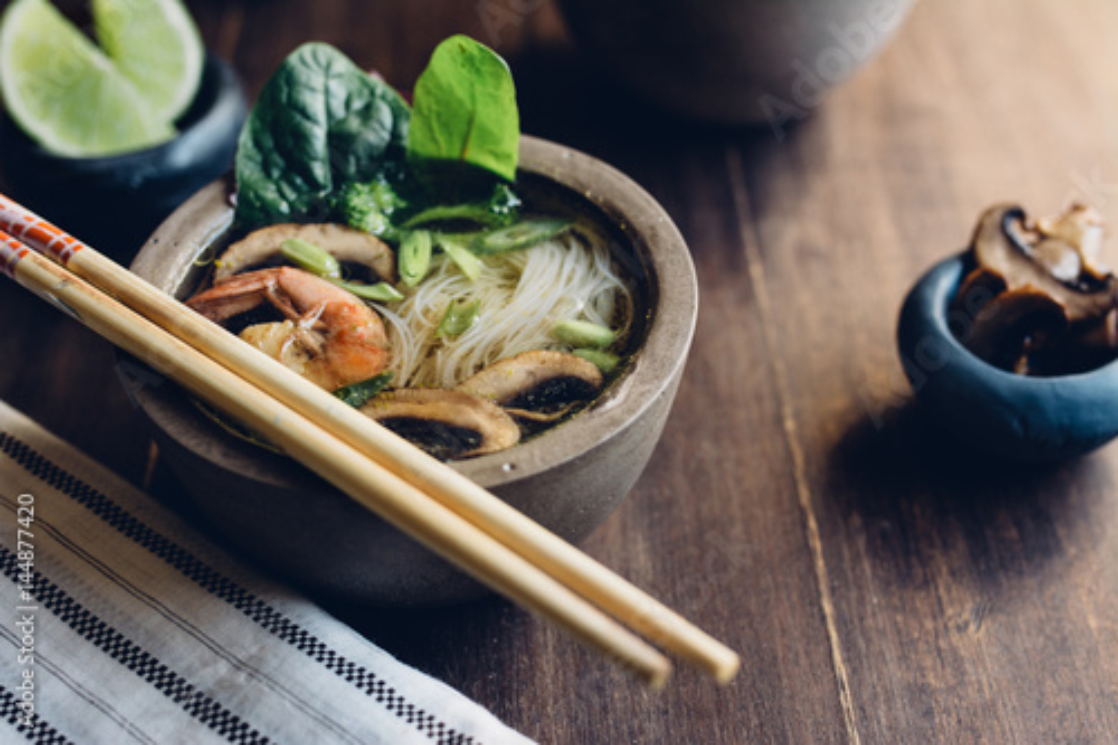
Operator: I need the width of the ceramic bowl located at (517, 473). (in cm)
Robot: Approximately 12.9 centimetres.
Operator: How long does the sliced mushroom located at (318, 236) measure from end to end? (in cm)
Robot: Approximately 4.7 centimetres.
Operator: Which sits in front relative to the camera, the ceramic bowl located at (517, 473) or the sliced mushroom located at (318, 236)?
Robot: The ceramic bowl.
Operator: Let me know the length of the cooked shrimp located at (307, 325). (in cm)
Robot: Approximately 4.9 centimetres.
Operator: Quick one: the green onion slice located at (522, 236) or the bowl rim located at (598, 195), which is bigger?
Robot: The bowl rim.
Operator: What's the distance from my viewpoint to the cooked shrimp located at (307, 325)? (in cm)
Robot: Approximately 38.0 centimetres.
